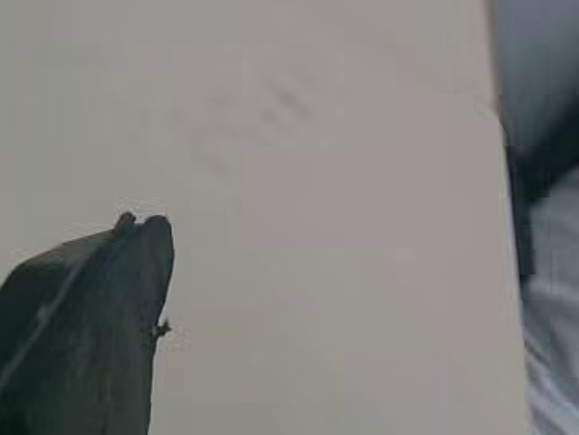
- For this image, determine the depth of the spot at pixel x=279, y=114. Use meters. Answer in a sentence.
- The depth of the spot at pixel x=279, y=114 is 0.317 meters.
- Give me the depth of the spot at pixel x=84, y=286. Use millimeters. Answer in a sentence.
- The distance between the lens and the spot at pixel x=84, y=286 is 70 millimeters.
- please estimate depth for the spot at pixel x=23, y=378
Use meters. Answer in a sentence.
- Along the camera's viewing axis, the spot at pixel x=23, y=378 is 0.059 meters out.
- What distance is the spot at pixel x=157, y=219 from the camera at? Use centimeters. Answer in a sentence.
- The spot at pixel x=157, y=219 appears at a camera distance of 10.0 centimeters.
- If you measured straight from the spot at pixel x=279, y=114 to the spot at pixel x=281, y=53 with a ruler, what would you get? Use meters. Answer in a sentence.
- The real-world distance between the spot at pixel x=279, y=114 and the spot at pixel x=281, y=53 is approximately 0.058 meters.
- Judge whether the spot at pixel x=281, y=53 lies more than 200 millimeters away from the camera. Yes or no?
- yes
